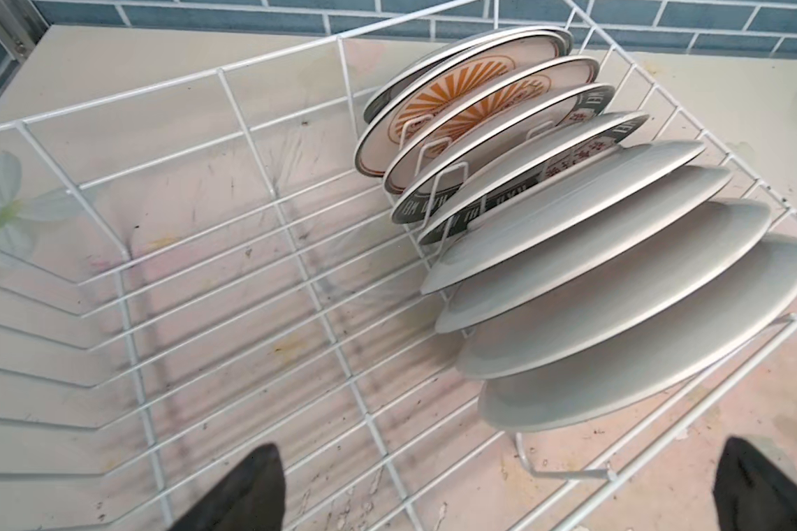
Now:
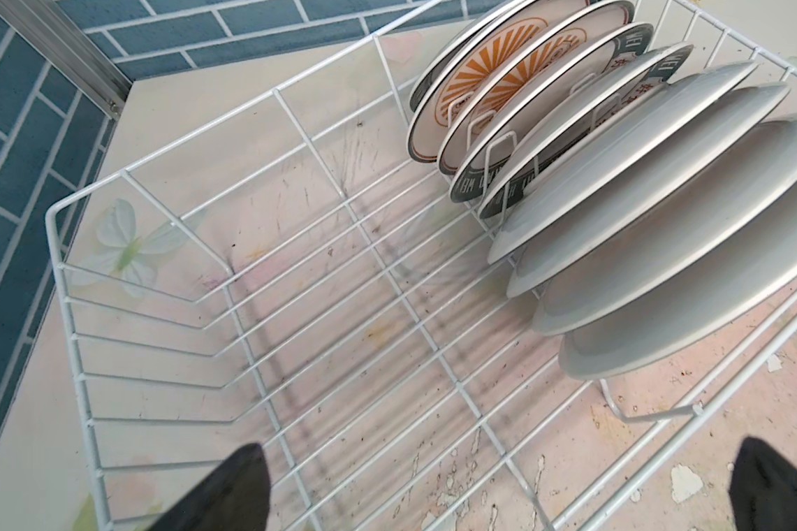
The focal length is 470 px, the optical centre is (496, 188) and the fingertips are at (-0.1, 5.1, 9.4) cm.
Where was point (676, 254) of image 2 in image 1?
[615, 316]
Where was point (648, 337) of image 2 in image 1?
[574, 396]
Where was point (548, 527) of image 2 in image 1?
out of view
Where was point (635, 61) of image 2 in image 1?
[595, 120]
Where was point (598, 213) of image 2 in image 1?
[544, 262]
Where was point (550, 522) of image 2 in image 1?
out of view
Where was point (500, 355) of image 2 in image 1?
[416, 391]
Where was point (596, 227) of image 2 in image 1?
[541, 276]
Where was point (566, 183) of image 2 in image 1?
[515, 225]
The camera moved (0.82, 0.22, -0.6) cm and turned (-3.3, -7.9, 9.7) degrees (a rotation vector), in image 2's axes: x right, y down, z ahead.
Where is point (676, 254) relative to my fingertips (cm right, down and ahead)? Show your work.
In image 1: (615, 316)
Lens distortion: small
With the camera's turn undone = (615, 316) rotated by (3.3, 7.9, -9.7) degrees = (703, 265)
Parallax in x = 703 - 676 = 27 px
Pixels from centre = 703 - 496 = 207 px
Depth = (focal length * move right - pixels from centre * move ahead) / parallax = (470 * 0.82 - 207 * (-0.6)) / 27 = (385.4 - (-124.2)) / 27 = 509.6 / 27 = 18.9 cm
Right of the camera ~ 7.3 cm
Down from the camera ~ 2.5 cm
From the fingertips = (right, down, depth) - fingertips = (7.3, 2.5, 18.9) - (-0.1, 5.1, 9.4) = (7.4, -2.6, 9.5) cm
If I closed now, would that point be between the fingertips? no
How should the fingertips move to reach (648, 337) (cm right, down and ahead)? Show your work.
In image 1: (574, 396)
Lens distortion: small
With the camera's turn undone = (574, 396) rotated by (3.3, 7.9, -9.7) degrees = (672, 350)
Parallax in x = 672 - 648 = 24 px
Pixels from centre = 672 - 496 = 176 px
Depth = (focal length * move right - pixels from centre * move ahead) / parallax = (470 * 0.82 - 176 * (-0.6)) / 24 = (385.4 - (-105.6)) / 24 = 491 / 24 = 20.5 cm
Right of the camera ~ 6.6 cm
Down from the camera ~ 6.0 cm
From the fingertips = (right, down, depth) - fingertips = (6.6, 6.0, 20.5) - (-0.1, 5.1, 9.4) = (6.7, 0.9, 11.1) cm
If I closed now, would that point be between the fingertips? no
